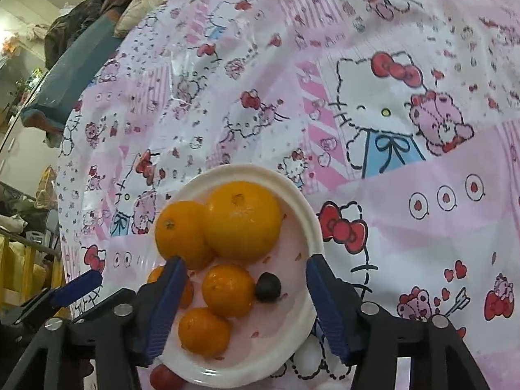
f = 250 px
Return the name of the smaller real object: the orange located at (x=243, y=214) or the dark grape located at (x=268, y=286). the dark grape
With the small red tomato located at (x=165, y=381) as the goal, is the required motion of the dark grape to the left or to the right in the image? left
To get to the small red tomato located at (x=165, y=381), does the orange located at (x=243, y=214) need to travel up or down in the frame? down
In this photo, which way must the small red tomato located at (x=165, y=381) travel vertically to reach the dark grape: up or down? up
